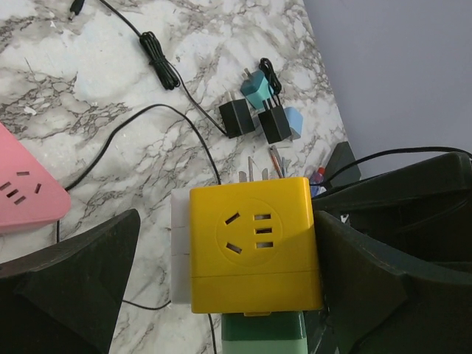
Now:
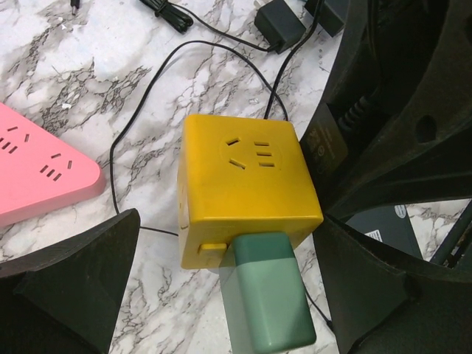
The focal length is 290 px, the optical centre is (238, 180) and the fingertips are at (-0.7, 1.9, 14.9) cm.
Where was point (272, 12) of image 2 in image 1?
[238, 107]
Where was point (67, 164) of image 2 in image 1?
[35, 187]
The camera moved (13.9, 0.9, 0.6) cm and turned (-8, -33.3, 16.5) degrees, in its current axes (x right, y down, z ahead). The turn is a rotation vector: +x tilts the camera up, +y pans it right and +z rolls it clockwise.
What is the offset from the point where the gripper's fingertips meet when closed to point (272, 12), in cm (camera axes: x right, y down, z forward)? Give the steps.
In image 1: (238, 107)
Lens distortion: small
Corrected for the turn = (238, 107) rotated by (8, 33.3, -16.5) degrees = (396, 20)
Shift in x = 396 − 272 = 124 px
Pixels from centre = 396 − 238 = 158 px
Depth = (focal length × move right − pixels from centre × move ahead) / shift = (290 × 13.9 − 158 × 0.6) / 124 = (4031 − 94.8) / 124 = 3936.2 / 124 = 31.7 cm
Right of the camera ≈ 3.8 cm
Down from the camera ≈ -18.6 cm
From the fingertips = (right, down, depth) − fingertips = (3.8, -18.6, 31.7) − (-0.7, 1.9, 14.9) = (4.5, -20.5, 16.8) cm
Would the fingertips close on that exact spot? no
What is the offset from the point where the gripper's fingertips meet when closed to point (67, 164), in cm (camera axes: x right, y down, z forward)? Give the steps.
In image 1: (35, 187)
Lens distortion: small
Corrected for the turn = (35, 187) rotated by (8, 33.3, -16.5) degrees = (231, 173)
Shift in x = 231 − 67 = 164 px
Pixels from centre = 231 − 238 = -7 px
Depth = (focal length × move right − pixels from centre × move ahead) / shift = (290 × 13.9 − (-7) × 0.6) / 164 = (4031 − (-4.2)) / 164 = 4035.2 / 164 = 24.6 cm
Right of the camera ≈ -14.7 cm
Down from the camera ≈ -1.4 cm
From the fingertips = (right, down, depth) − fingertips = (-14.7, -1.4, 24.6) − (-0.7, 1.9, 14.9) = (-14.0, -3.3, 9.7) cm
Would the fingertips close on that exact spot? no
